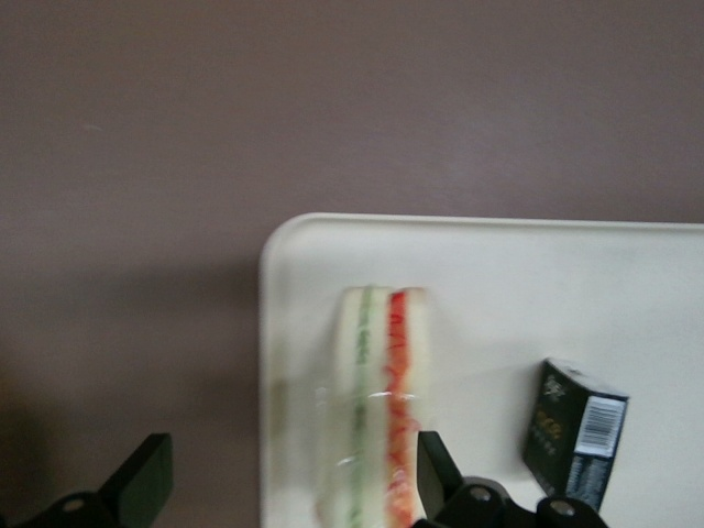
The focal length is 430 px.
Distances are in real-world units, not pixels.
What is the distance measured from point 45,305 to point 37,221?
0.175 ft

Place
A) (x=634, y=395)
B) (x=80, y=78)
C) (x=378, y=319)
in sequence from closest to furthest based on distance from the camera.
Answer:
1. (x=378, y=319)
2. (x=80, y=78)
3. (x=634, y=395)

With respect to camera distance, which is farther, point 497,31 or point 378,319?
point 497,31

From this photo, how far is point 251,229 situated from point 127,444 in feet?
0.543

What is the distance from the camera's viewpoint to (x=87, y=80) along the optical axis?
260 millimetres

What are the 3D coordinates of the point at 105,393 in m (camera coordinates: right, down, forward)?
(-0.163, 0.081, 0.277)

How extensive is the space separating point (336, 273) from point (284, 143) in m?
0.087

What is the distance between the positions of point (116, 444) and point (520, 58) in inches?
14.12

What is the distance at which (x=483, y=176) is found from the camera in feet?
0.877

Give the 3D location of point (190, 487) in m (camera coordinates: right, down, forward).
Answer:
(-0.110, 0.146, 0.283)

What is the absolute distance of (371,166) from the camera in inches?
10.48

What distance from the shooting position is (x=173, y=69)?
260mm

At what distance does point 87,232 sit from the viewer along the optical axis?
26.8 centimetres

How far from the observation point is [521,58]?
26.2 cm

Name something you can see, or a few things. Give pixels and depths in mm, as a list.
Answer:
- sandwich (380, 395): 206 mm
- small dark box (580, 426): 225 mm
- tray (495, 286): 272 mm
- bare worktop (132, 219): 267 mm

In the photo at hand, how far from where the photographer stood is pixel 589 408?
0.223 m

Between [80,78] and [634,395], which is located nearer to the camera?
[80,78]

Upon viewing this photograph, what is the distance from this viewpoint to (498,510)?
0.097 meters
